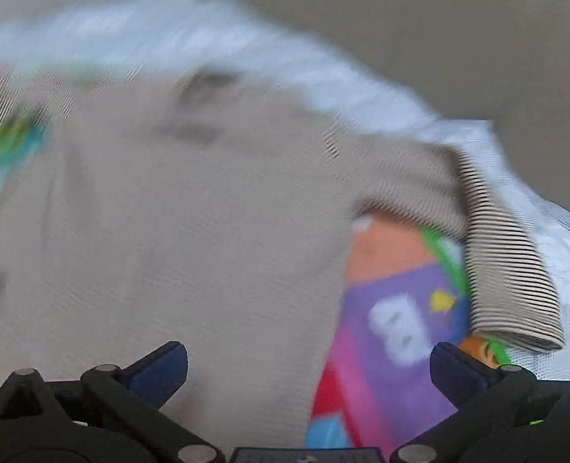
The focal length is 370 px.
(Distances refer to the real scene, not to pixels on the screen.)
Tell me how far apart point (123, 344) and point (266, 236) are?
0.388ft

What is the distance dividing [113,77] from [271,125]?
29.0 centimetres

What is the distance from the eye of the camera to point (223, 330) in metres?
0.214

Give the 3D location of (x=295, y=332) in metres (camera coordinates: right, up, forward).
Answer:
(0.006, -0.060, 0.218)

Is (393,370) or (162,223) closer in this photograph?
(393,370)

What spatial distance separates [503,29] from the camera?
370mm

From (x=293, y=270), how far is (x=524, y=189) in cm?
36.1

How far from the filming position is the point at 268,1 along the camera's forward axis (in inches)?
25.58

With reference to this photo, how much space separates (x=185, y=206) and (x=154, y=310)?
0.085 m

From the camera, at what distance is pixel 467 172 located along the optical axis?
1.075 ft

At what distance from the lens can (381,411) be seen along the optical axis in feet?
0.683

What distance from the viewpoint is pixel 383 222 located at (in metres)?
0.320

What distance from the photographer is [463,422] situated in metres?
0.061

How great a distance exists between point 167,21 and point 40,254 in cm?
59.2

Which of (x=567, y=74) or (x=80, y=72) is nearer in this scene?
(x=567, y=74)

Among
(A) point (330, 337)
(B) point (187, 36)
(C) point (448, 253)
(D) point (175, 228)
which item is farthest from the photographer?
(B) point (187, 36)

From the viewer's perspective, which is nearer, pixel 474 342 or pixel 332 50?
pixel 474 342

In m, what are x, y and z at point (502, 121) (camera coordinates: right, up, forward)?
(0.286, 0.152, 0.423)

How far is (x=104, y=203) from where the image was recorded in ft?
0.936

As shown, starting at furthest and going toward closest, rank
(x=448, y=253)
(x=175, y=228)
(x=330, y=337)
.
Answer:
(x=448, y=253)
(x=175, y=228)
(x=330, y=337)

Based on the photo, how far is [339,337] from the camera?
23.8cm

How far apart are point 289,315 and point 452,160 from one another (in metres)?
0.238

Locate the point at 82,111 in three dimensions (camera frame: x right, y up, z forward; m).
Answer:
(-0.237, 0.143, 0.377)
